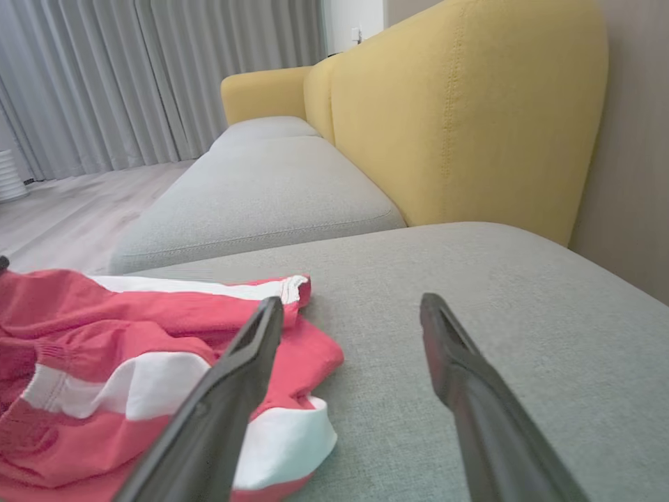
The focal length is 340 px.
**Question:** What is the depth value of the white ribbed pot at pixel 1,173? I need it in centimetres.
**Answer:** 262.5

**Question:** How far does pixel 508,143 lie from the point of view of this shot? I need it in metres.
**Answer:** 0.561

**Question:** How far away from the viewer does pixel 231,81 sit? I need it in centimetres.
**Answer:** 266.6

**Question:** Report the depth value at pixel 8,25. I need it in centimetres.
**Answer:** 290.4

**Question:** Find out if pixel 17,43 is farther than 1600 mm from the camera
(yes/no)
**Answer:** yes

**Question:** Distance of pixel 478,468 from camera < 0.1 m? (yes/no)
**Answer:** yes

